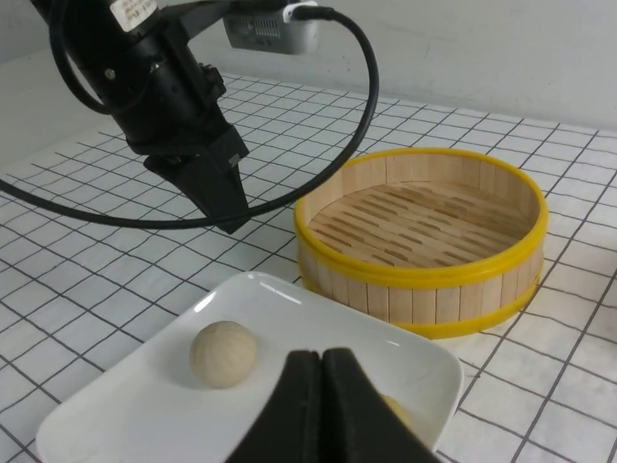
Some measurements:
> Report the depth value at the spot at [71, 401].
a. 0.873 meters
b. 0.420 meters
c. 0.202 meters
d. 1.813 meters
b
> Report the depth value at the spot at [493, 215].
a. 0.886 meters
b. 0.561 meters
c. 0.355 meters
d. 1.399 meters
b
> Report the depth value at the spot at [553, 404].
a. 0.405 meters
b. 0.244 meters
a
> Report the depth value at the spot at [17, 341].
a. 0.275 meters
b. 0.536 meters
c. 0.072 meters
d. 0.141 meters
b
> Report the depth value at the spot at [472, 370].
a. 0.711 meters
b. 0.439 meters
b
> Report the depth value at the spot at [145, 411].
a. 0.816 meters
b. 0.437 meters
b
